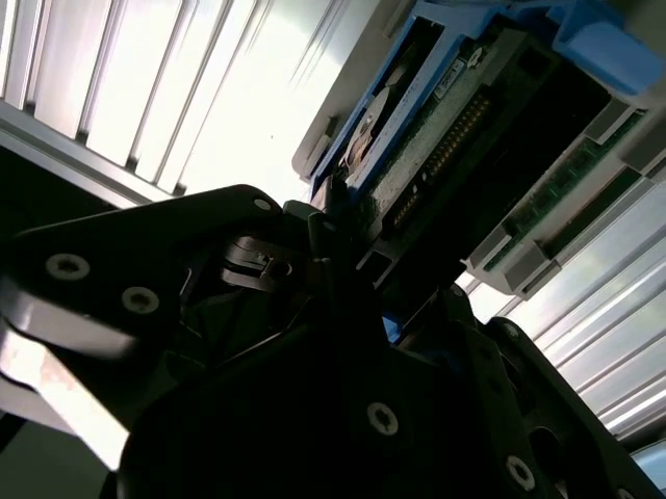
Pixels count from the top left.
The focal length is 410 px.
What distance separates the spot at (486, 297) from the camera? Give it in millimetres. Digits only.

344

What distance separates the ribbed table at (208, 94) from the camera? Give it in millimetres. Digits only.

282

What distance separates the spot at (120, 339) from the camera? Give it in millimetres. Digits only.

65

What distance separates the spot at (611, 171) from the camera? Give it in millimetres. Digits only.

270

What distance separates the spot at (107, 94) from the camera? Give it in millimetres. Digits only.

289

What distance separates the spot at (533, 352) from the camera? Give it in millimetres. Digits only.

120

